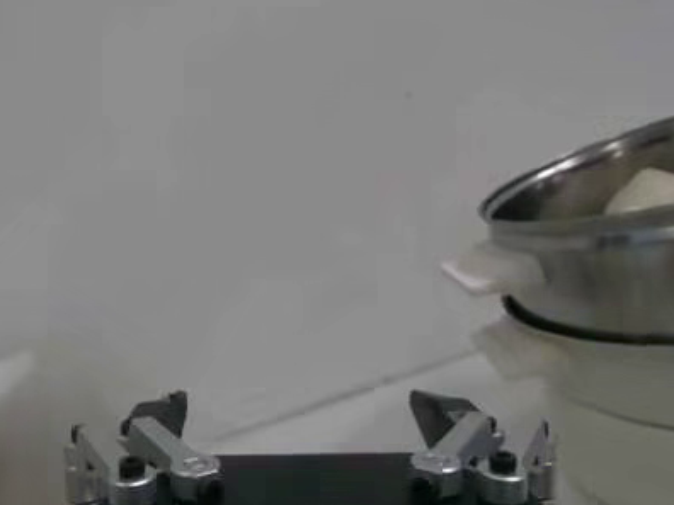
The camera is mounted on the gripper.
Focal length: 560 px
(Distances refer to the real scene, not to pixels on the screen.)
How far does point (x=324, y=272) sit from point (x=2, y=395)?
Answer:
37.5 centimetres
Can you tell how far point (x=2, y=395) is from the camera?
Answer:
50.5 centimetres
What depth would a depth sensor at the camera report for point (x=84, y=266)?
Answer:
65.5 centimetres
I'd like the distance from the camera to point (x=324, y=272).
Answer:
68.5 centimetres
